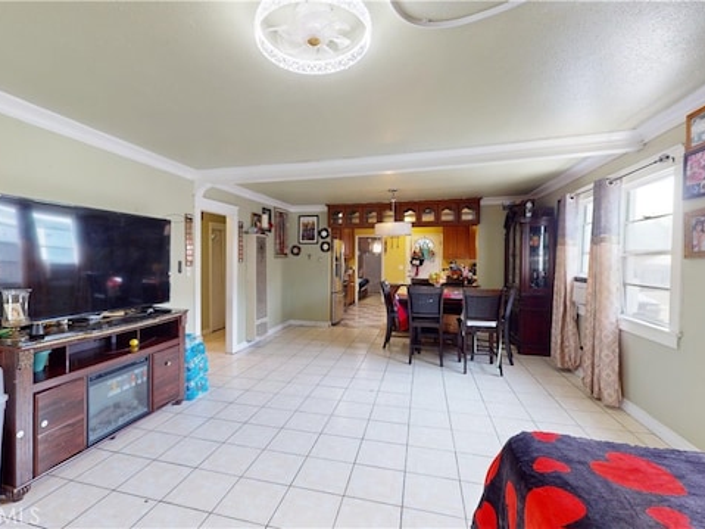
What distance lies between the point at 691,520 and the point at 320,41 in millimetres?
1893

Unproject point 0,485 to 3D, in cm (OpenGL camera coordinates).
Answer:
(-192, -120, -172)

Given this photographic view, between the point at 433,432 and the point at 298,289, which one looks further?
the point at 298,289

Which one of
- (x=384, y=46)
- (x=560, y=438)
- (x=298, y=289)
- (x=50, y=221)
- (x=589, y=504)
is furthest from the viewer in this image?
(x=298, y=289)

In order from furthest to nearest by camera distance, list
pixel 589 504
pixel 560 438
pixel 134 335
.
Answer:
pixel 134 335
pixel 560 438
pixel 589 504

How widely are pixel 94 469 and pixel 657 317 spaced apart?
425 cm

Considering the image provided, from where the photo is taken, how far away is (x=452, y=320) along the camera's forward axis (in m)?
5.07

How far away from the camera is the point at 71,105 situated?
2.15m

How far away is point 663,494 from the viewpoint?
3.68ft

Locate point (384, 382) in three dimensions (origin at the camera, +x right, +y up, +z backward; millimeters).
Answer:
(317, -1272, -3829)

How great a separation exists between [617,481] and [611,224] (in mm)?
2838

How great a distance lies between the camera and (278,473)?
2125 mm

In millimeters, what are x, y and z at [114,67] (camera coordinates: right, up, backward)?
(-1284, 1055, -1751)

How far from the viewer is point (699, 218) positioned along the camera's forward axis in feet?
8.03

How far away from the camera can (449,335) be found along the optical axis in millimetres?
5325

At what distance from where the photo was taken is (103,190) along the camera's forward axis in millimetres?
2738

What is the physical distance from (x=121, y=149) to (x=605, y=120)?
3.88m

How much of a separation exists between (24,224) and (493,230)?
20.1 feet

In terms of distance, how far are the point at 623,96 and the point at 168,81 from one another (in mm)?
2791

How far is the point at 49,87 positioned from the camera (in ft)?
6.31

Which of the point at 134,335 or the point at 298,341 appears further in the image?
the point at 298,341

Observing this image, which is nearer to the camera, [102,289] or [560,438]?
[560,438]

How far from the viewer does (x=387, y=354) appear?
4966 millimetres
